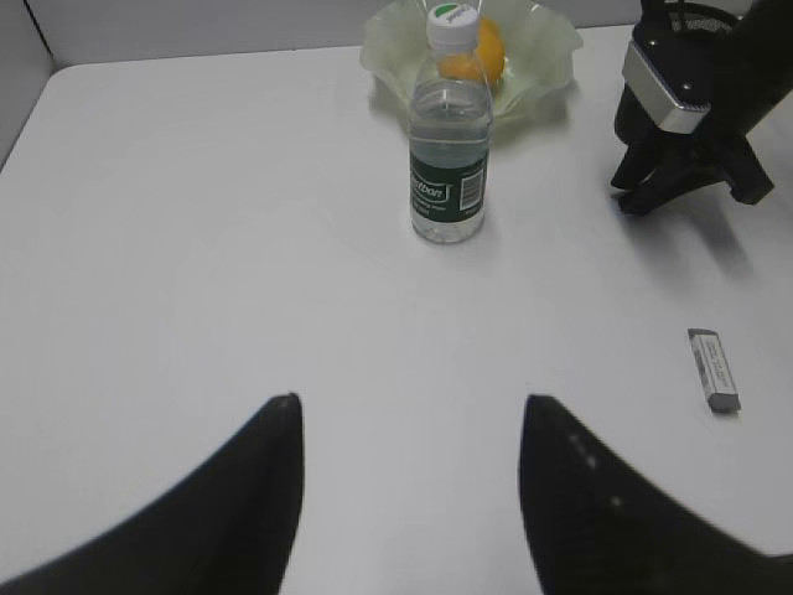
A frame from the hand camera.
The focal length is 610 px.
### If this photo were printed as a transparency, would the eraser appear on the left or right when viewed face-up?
Right.

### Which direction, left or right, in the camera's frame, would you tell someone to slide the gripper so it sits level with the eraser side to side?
Right.

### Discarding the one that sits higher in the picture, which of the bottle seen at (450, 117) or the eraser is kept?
The eraser.

